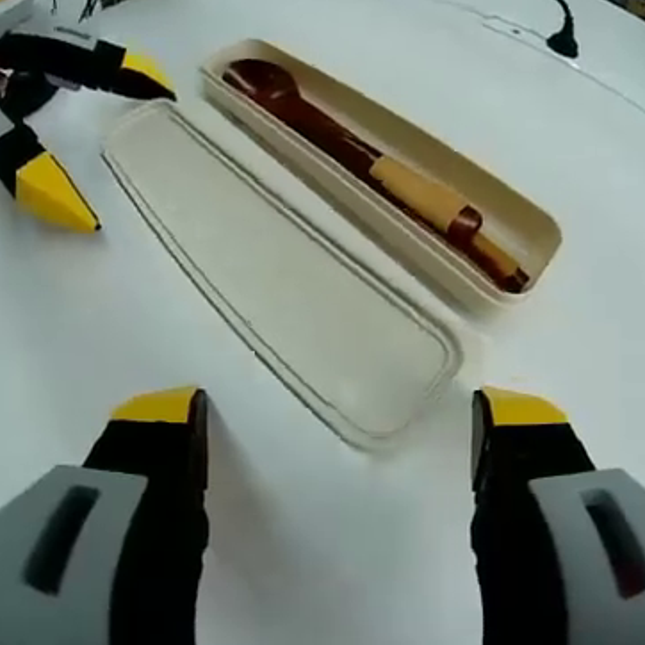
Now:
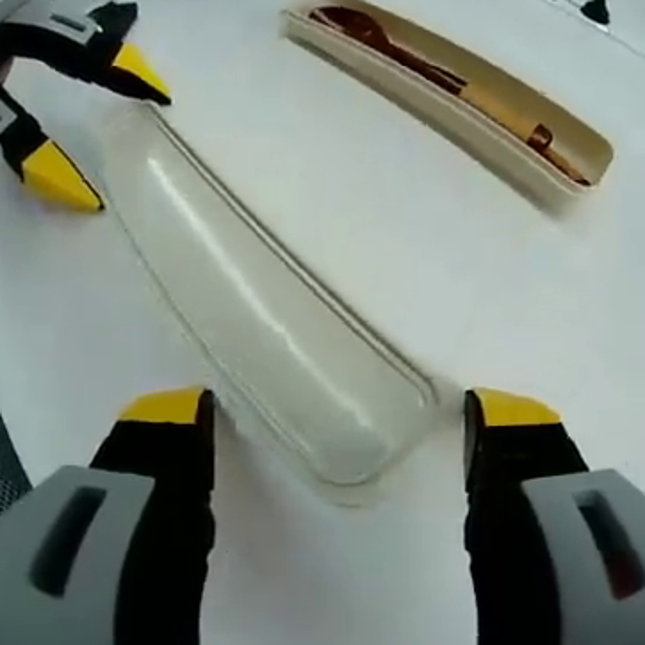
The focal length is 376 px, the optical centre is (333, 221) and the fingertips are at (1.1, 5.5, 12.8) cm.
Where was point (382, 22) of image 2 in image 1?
[298, 77]
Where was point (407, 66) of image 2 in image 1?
[310, 140]
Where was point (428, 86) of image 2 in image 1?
[331, 162]
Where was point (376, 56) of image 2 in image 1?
[281, 126]
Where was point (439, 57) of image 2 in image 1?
[361, 118]
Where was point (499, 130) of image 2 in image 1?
[409, 220]
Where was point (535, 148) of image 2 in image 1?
[452, 241]
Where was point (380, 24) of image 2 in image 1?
[296, 80]
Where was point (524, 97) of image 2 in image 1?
[455, 167]
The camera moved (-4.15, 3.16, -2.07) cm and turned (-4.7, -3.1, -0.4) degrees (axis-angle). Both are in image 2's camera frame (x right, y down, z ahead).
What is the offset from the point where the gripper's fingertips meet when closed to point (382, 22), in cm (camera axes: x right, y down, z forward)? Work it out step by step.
Match in image 1: (298, 77)
Lens distortion: too large to triangulate
Depth ≈ 23.2 cm
Right of the camera ≈ 3.4 cm
Down from the camera ≈ -13.7 cm
From the fingertips = (right, down, depth) - fingertips = (3.4, -13.7, 23.2) - (1.1, 5.5, 12.8) = (2.3, -19.2, 10.4) cm
Between the fingers? no
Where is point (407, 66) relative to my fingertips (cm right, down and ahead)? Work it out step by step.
Match in image 1: (310, 140)
Lens distortion: significant, but it mostly cancels in the depth
Corrected for the turn = (310, 140) rotated by (4.7, 3.1, 0.4) degrees = (331, 107)
Parallax in x = 331 - 407 = -76 px
Pixels from centre = 331 - 333 = -2 px
Depth = (focal length × move right - pixels from centre × move ahead) / parallax = (376 × (-4.15) - (-2) × (-2.07)) / (-76) = (-1560.4 - 4.14) / (-76) = -1564.54 / (-76) = 20.6 cm
Right of the camera ≈ 4.3 cm
Down from the camera ≈ -9.1 cm
From the fingertips = (right, down, depth) - fingertips = (4.3, -9.1, 20.6) - (1.1, 5.5, 12.8) = (3.2, -14.6, 7.8) cm
Between the fingers? no
